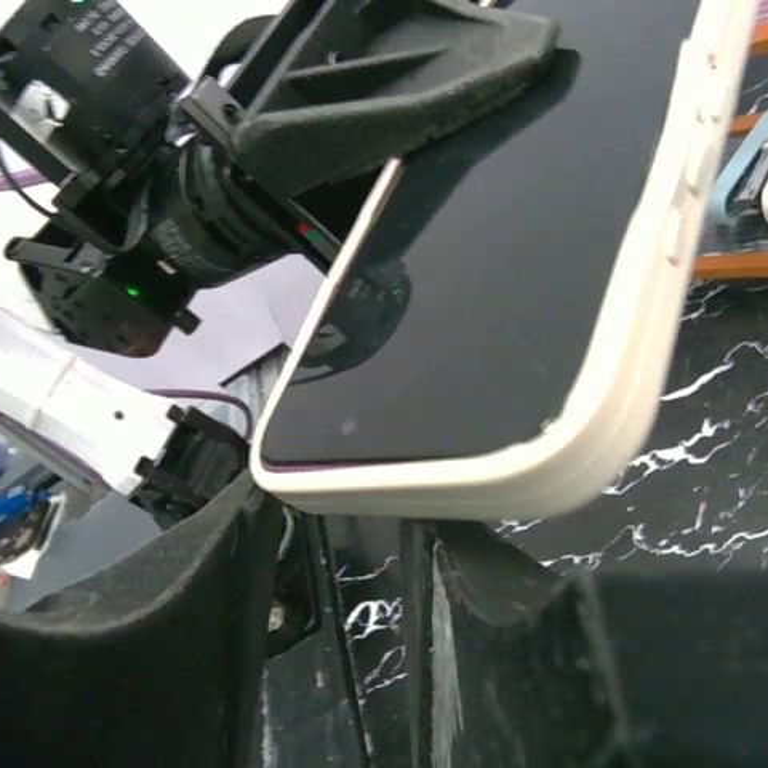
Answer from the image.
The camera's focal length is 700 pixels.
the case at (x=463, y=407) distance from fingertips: 6.5cm
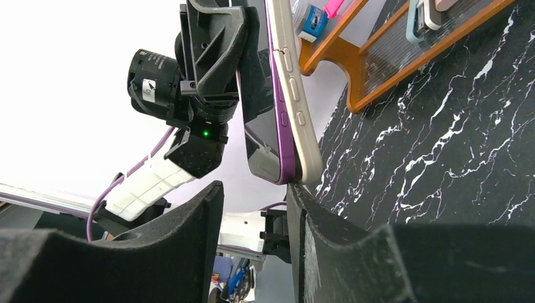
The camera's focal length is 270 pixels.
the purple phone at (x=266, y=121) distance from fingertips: 3.6cm
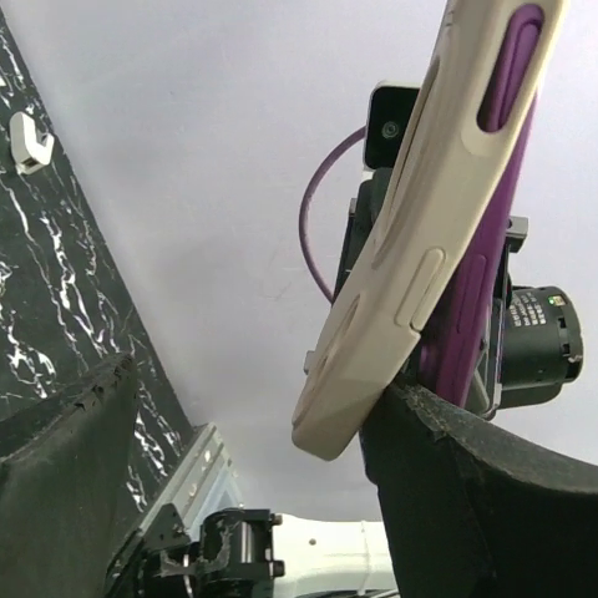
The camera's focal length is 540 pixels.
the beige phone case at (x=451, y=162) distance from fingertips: 7.7cm
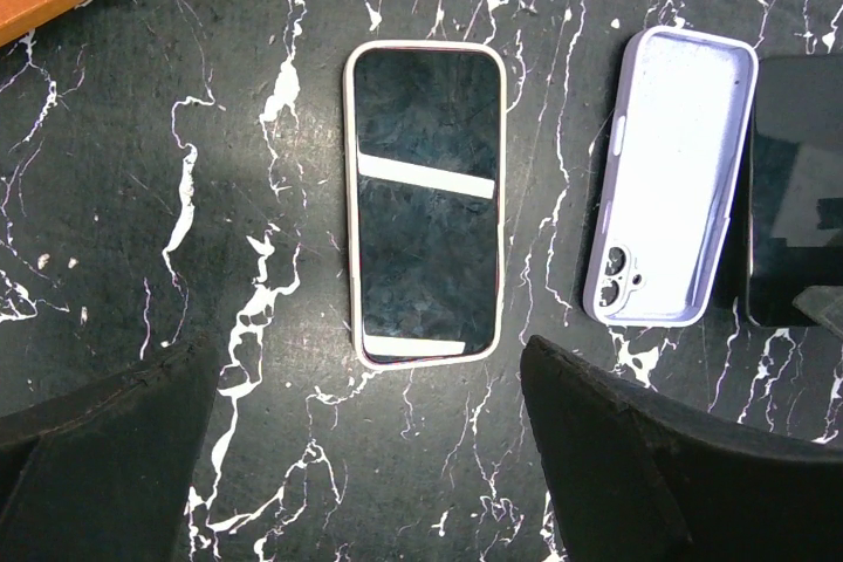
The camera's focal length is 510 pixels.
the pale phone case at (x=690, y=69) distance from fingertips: 23.7cm
